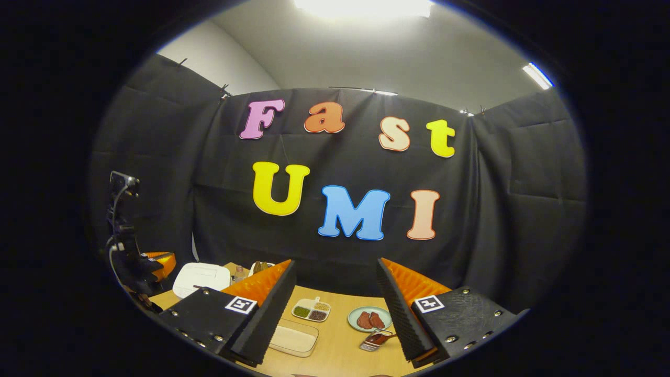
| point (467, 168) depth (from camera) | 762 millimetres |
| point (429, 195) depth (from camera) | 805 millimetres |
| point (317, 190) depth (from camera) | 856 millimetres |
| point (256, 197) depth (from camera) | 853 millimetres |
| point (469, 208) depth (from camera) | 733 millimetres |
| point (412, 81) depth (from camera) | 1908 millimetres |
